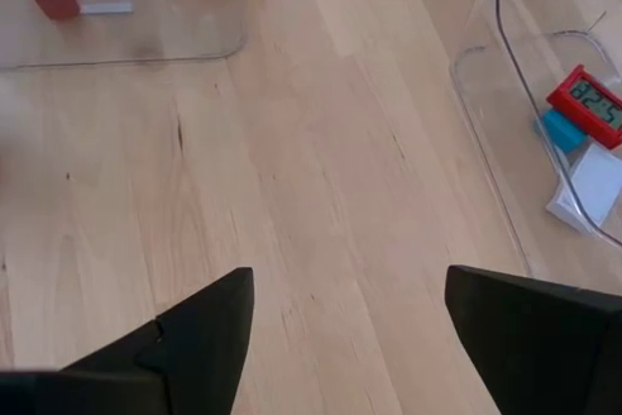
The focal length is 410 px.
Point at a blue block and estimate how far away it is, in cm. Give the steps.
Location: (561, 129)
Edges: (543, 116), (578, 146)
Size in the image = √((578 - 543)² + (146 - 116)²) = 46 px
Real size ≈ 3.6 cm
Depth = focal length · real size / size in the image = 410 · 3.6 / 46 = 32.1 cm
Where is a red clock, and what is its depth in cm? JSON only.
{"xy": [598, 109], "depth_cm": 31.2}
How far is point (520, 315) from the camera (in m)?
0.076
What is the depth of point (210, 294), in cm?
8.7
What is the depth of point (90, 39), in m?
0.349
